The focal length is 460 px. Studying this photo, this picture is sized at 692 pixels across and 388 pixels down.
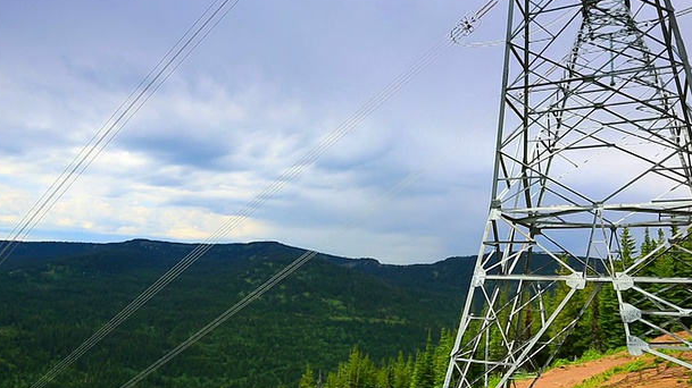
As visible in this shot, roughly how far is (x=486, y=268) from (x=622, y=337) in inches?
1226

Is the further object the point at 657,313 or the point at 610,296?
the point at 610,296

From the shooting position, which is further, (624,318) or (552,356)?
(552,356)

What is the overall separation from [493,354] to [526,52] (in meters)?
35.1

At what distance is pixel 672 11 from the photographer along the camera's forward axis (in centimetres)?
960

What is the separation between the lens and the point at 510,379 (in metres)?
9.69

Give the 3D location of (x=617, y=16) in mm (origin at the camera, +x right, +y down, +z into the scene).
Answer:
(6580, -4304, 11237)

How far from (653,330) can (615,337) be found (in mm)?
30032

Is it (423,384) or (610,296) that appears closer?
(610,296)

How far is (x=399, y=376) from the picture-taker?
179 ft

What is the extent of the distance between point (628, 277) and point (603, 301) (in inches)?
1316

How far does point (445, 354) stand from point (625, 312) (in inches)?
1622

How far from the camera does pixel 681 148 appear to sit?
340 inches

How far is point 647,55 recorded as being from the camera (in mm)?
10520

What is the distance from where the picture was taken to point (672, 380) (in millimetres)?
13394

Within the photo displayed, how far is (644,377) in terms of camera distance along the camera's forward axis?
1452 cm

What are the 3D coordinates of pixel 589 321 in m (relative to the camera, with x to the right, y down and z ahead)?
(19.39, 10.19, 36.85)

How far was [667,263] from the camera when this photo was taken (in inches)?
1447

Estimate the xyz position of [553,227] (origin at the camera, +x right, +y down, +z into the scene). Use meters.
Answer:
(4.73, 0.76, 10.53)

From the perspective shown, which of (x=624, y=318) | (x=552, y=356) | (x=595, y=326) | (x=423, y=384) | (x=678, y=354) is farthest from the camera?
(x=423, y=384)

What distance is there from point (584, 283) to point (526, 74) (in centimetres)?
488

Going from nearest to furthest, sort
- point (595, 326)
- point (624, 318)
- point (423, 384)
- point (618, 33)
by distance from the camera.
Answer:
point (624, 318), point (618, 33), point (595, 326), point (423, 384)

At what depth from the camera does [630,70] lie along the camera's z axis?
10.2 m
